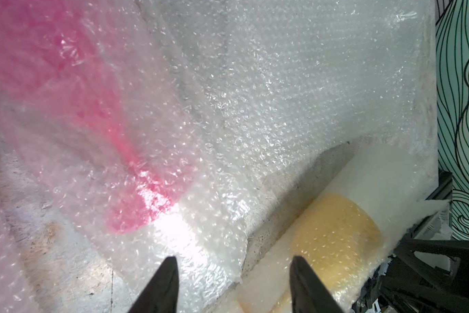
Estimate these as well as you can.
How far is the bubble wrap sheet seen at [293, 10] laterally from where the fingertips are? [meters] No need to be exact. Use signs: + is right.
+0.07
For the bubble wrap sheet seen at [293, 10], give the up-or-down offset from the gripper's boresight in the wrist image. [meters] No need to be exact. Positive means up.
+0.09
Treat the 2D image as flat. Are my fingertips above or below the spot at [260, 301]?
above
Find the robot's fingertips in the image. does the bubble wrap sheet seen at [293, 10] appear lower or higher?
higher
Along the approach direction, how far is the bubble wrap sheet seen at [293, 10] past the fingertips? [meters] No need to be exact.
0.23
